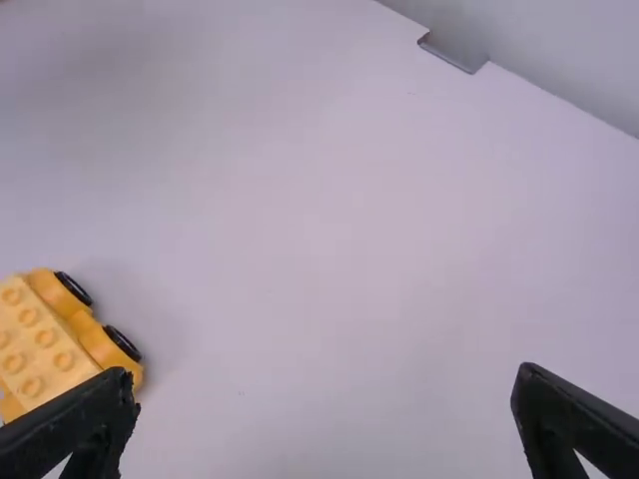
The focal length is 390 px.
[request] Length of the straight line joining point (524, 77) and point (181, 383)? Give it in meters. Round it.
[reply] Approx. 0.40 meters.
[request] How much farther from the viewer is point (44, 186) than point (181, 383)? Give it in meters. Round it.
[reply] Approx. 0.06 meters.
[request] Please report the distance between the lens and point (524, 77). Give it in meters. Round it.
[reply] Approx. 0.38 meters.
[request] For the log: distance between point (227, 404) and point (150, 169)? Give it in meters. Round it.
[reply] Approx. 0.18 meters.
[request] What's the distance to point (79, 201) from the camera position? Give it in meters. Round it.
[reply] Approx. 0.27 meters.
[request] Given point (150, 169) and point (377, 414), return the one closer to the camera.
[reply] Point (377, 414).
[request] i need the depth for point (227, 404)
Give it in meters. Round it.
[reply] Approx. 0.21 meters.
